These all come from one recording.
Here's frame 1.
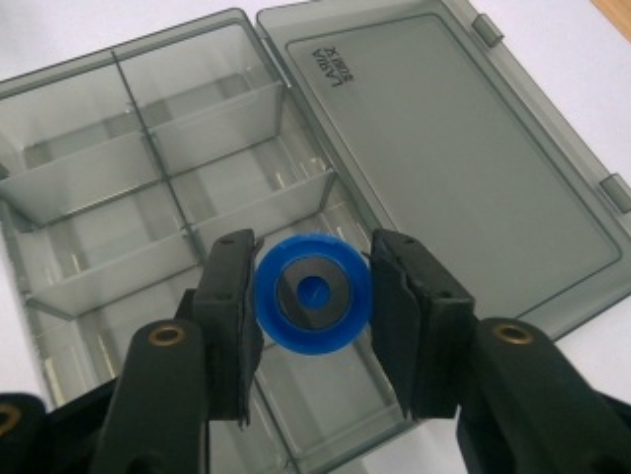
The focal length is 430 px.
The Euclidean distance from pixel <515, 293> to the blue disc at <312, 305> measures 15.1 cm.
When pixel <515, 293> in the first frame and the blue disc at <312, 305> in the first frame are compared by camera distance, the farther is pixel <515, 293> in the first frame.
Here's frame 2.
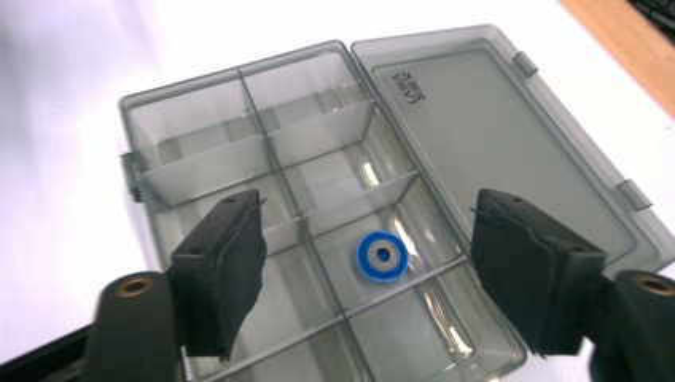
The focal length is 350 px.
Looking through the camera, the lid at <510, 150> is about 23.4 cm away.
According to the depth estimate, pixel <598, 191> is 22.4 cm from the camera.
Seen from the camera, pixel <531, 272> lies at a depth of 7.6 cm.
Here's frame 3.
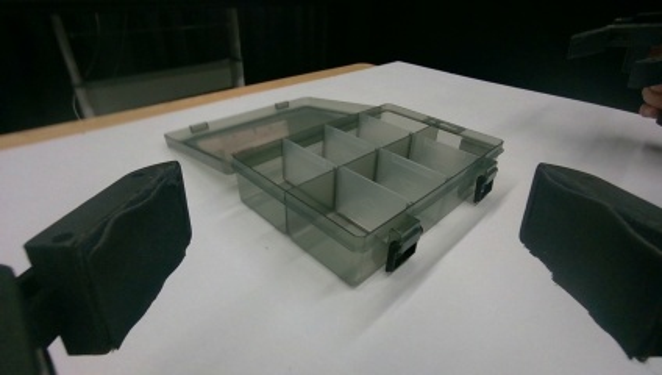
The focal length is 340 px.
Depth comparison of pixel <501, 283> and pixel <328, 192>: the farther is pixel <328, 192>.
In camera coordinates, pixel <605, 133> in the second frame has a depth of 25.5 cm.
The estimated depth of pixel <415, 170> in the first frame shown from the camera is 22.6 cm.
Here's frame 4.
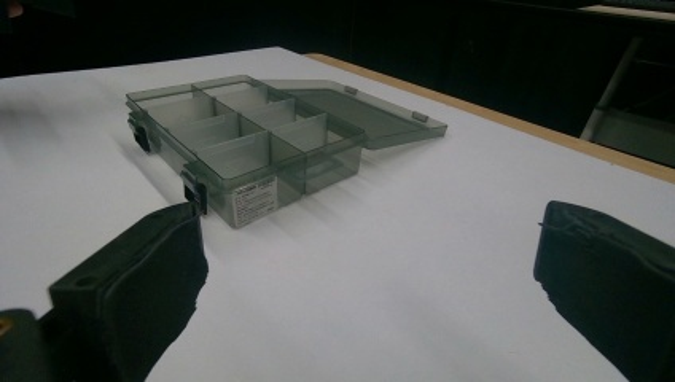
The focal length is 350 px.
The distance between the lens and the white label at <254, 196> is 23.4 cm.
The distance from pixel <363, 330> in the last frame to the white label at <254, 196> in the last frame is 11.2 cm.
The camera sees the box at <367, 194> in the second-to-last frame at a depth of 23.1 cm.
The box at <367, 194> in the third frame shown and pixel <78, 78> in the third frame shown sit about 158.4 cm from each other.
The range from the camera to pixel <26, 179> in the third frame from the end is 20.0 cm.
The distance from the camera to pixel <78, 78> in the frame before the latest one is 134.6 cm.
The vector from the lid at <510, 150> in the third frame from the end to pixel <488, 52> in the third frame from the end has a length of 8.7 cm.
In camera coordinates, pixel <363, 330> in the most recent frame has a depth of 18.3 cm.
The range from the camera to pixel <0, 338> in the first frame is 17.5 cm.
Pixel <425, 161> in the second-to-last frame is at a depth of 30.1 cm.
